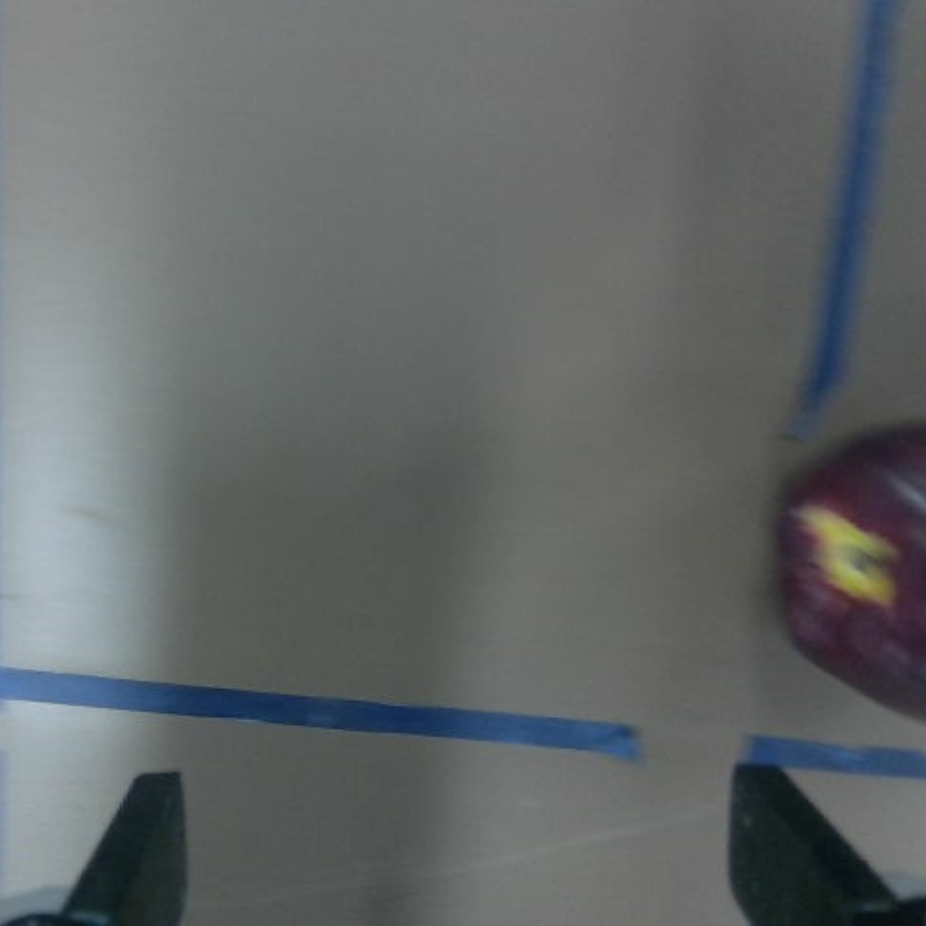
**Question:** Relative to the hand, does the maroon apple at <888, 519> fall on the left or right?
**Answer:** The maroon apple at <888, 519>? right.

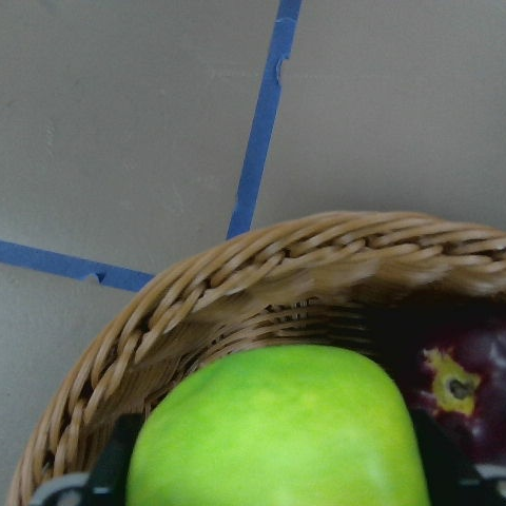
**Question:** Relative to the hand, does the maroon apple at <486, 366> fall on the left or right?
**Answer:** The maroon apple at <486, 366>? right.

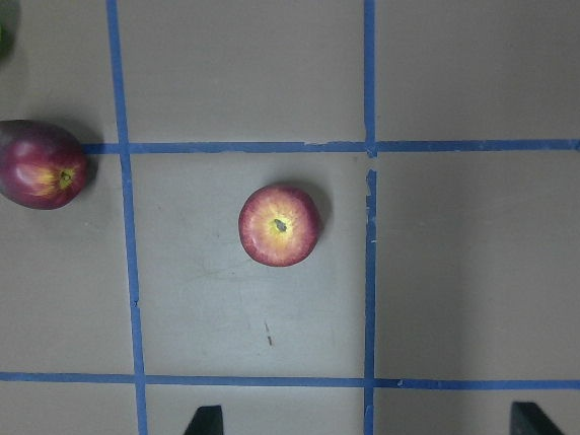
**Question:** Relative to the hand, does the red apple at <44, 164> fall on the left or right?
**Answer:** The red apple at <44, 164>? left.

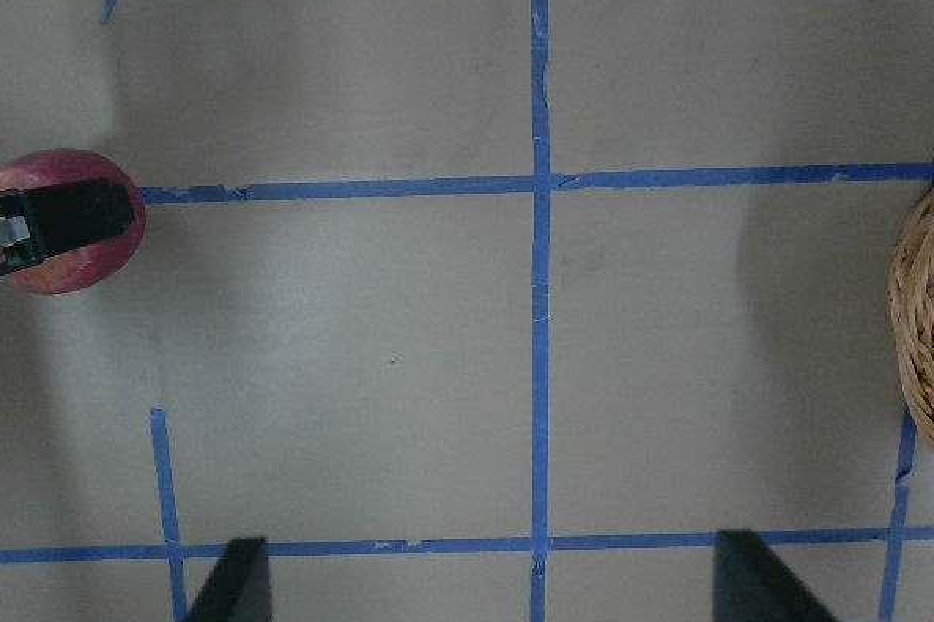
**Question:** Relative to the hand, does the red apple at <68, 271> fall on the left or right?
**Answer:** The red apple at <68, 271>? left.

